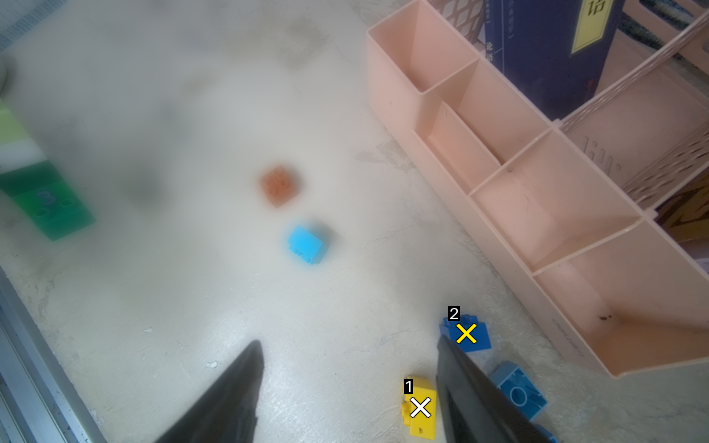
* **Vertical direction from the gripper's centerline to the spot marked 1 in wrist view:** Down
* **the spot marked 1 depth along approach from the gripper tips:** 5.3 cm
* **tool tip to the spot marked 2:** 15.5 cm
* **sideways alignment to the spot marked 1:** Right 5.5 cm
